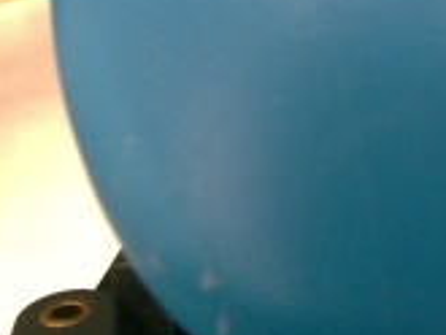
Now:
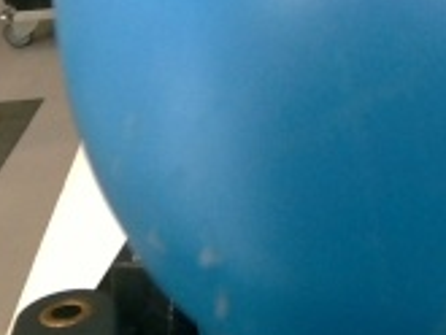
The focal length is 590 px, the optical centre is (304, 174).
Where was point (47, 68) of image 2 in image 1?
out of view
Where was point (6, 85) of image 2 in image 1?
out of view
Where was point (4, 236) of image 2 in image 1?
out of view
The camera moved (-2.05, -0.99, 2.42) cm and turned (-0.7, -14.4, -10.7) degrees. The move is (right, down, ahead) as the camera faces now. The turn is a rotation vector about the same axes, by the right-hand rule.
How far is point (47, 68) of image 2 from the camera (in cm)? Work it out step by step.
Same point in image 1: out of view, so can't triangulate
Depth ≈ 190.2 cm
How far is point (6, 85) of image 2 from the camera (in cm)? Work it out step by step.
Same point in image 1: out of view, so can't triangulate
Depth ≈ 183.2 cm
